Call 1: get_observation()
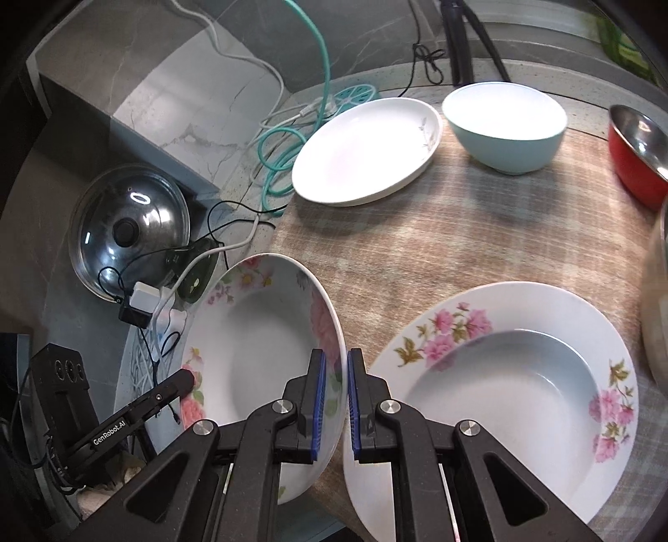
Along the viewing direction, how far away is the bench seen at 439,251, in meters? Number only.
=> 0.189
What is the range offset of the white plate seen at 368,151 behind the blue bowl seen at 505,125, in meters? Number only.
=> 0.146
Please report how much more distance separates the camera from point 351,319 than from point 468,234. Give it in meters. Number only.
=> 0.034
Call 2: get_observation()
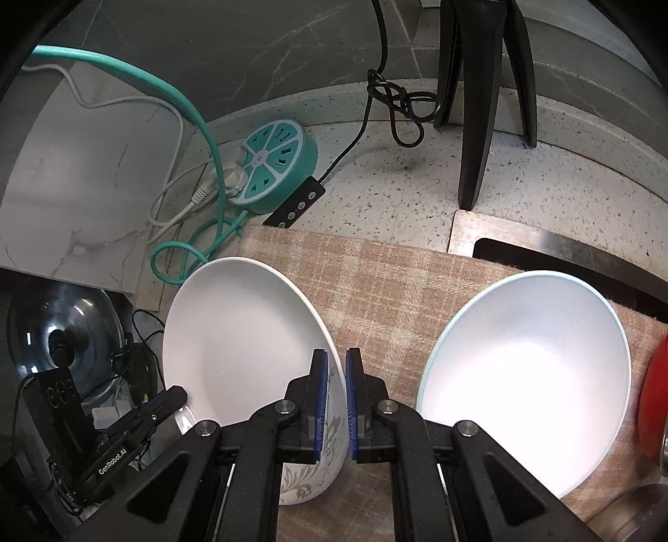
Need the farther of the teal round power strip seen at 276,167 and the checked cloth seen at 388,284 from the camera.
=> teal round power strip
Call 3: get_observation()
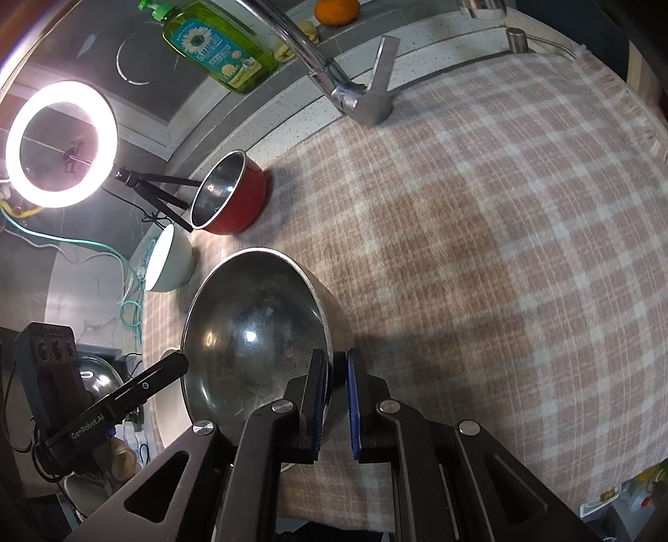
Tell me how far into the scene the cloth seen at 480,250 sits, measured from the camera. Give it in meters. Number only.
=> 0.160
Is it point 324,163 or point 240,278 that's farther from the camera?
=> point 324,163
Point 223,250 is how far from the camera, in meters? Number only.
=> 0.319
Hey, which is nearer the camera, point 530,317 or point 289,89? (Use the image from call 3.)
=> point 530,317
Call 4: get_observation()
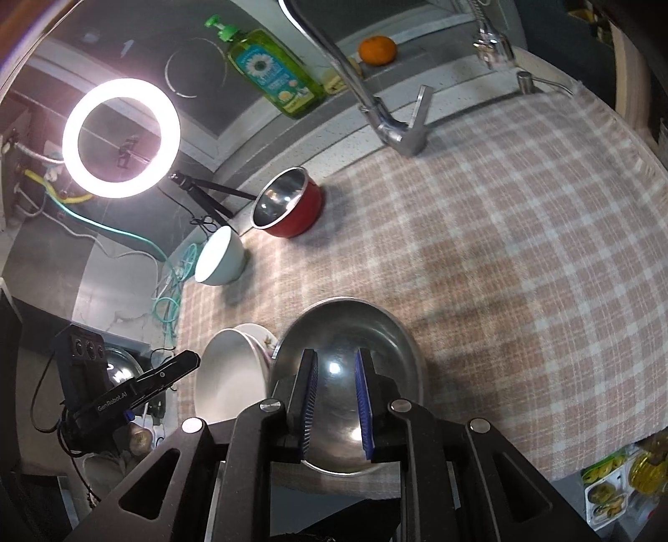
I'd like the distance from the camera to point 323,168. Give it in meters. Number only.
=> 0.456
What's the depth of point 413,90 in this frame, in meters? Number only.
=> 0.360
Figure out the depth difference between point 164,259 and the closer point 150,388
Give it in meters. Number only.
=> 0.565
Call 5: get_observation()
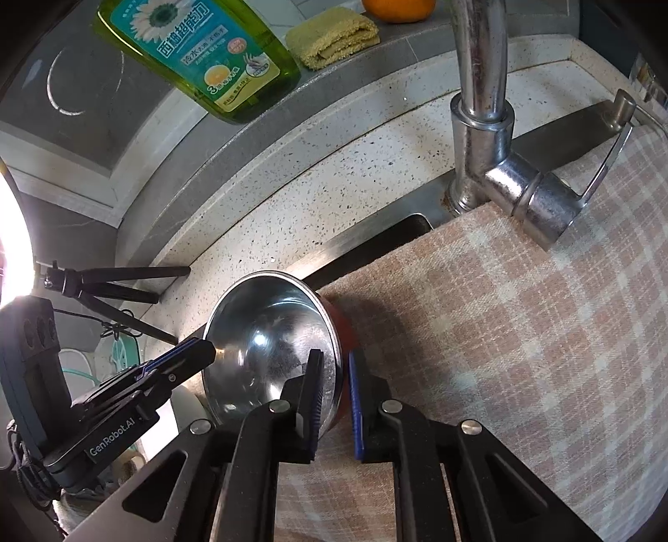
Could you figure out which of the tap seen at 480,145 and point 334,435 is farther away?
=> point 334,435
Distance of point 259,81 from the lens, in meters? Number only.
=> 0.154
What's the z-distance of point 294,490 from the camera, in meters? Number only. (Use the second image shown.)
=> 0.128
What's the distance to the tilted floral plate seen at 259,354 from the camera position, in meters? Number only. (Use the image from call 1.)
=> 0.191
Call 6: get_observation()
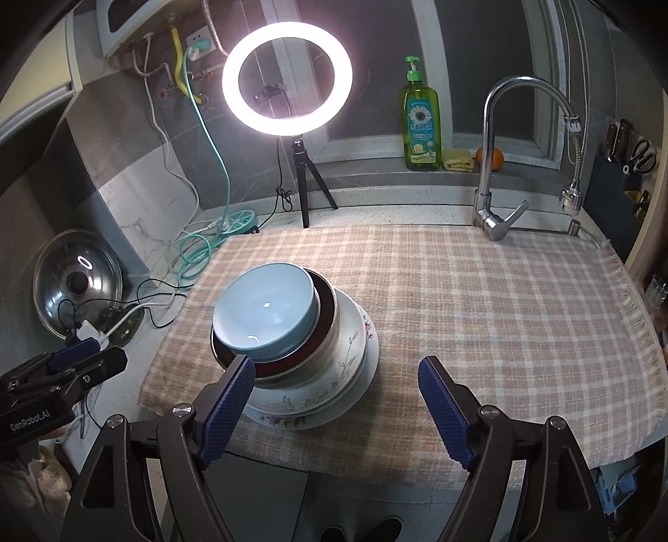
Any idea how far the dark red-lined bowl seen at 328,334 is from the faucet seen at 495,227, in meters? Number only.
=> 0.364
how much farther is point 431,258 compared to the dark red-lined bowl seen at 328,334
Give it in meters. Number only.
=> 0.184
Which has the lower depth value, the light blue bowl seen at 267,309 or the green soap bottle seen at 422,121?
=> light blue bowl
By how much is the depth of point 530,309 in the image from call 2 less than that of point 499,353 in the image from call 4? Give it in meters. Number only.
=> 0.101
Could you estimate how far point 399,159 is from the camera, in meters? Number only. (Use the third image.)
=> 0.206
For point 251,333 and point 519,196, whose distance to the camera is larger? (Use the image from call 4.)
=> point 251,333
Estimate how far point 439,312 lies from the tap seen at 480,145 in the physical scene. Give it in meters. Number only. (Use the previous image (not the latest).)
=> 0.103
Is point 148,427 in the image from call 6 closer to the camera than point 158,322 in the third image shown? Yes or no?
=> Yes.
